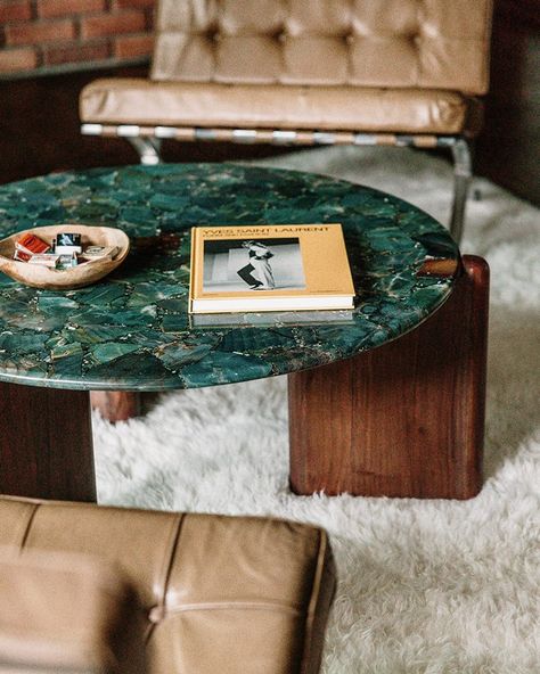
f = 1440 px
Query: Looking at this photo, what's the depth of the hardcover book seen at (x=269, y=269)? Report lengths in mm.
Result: Approximately 2163 millimetres.
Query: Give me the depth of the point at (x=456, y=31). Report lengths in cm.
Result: The point at (x=456, y=31) sits about 319 centimetres away.
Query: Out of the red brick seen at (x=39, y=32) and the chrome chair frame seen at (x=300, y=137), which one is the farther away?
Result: I think the red brick.
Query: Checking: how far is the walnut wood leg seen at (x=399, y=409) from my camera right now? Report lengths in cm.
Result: Its depth is about 234 centimetres.
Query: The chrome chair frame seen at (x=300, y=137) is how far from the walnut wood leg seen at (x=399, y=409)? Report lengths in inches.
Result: My estimate is 34 inches.
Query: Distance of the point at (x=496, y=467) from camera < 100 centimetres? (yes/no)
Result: no
